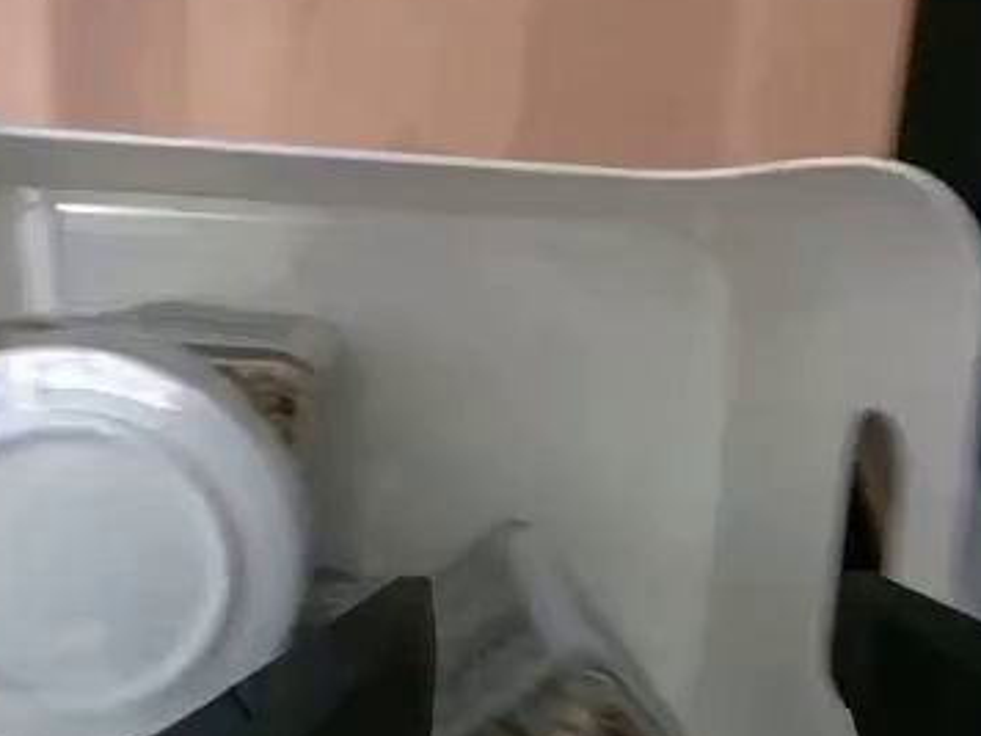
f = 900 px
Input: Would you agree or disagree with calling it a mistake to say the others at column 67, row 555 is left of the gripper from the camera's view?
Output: disagree
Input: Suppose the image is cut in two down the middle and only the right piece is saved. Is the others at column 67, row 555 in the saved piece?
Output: no
